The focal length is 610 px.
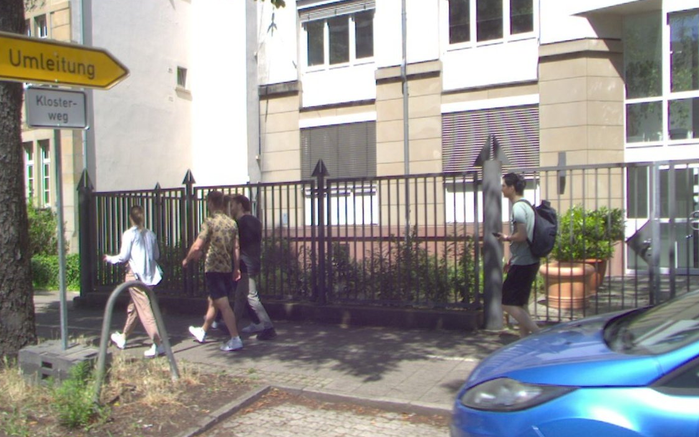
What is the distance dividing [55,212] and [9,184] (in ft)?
51.8

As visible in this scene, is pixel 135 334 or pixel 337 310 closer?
pixel 135 334

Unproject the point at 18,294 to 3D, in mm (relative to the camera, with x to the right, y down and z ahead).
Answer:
(-3077, 680, 5509)

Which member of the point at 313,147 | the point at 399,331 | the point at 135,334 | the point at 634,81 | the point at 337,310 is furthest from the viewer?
the point at 313,147

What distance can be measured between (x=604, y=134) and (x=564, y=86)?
4.12 ft

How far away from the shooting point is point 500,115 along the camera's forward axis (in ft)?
44.6

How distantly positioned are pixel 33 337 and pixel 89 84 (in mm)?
2384

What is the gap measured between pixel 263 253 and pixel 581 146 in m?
7.96

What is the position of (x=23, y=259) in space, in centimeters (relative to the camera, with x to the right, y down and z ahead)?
(-316, 38, 575)

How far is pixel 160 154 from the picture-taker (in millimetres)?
23113

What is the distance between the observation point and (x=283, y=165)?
16.0m

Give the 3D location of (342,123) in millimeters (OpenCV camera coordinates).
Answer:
(-179, -2258, 15200)

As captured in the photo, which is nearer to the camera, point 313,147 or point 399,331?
point 399,331

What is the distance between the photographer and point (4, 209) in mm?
5525

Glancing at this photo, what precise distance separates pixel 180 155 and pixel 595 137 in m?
16.4

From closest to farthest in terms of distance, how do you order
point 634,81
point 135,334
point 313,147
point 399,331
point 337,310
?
1. point 135,334
2. point 399,331
3. point 337,310
4. point 634,81
5. point 313,147

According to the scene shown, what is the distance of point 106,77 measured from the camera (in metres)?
5.49

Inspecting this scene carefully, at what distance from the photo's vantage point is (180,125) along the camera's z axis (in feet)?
79.3

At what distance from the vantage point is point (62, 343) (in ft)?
24.5

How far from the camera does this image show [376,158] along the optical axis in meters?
14.8

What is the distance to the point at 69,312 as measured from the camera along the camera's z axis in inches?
410

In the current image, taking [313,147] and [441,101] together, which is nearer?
[441,101]

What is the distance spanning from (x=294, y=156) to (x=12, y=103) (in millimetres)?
10445
